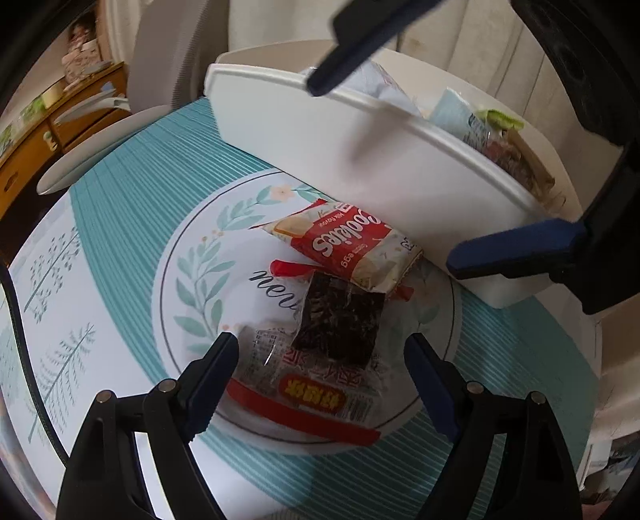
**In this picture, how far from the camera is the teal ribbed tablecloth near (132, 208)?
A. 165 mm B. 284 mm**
A

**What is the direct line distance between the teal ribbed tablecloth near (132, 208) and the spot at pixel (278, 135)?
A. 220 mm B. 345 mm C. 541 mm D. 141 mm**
D

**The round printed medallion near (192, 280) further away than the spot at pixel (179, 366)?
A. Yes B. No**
A

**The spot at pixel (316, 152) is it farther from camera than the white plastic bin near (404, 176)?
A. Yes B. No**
A

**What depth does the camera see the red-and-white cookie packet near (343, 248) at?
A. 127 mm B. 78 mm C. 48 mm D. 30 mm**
A

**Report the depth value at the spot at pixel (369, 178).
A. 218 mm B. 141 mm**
B

